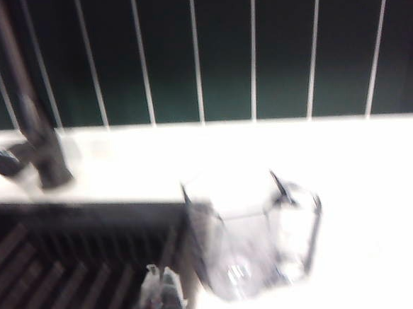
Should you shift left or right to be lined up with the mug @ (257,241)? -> Right, I think.
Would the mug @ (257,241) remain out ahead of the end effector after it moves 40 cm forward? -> No.
